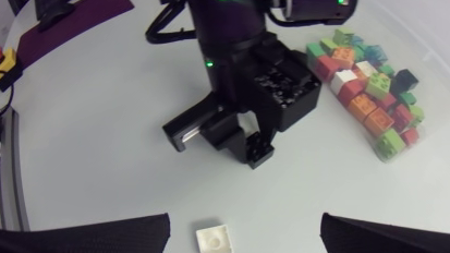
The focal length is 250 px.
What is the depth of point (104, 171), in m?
0.278
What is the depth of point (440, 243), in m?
0.044
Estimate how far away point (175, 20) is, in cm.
43.7
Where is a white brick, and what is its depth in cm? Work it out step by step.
Pixel: (215, 240)
Edge pixels: (199, 246), (230, 239)
Span in the image = sqrt((230 - 199)^2 + (246 - 239)^2) = 32 px
Actual span: about 3.2 cm
Distance = focal length * actual span / span in the image = 250 * 3.2 / 32 = 25.0 cm
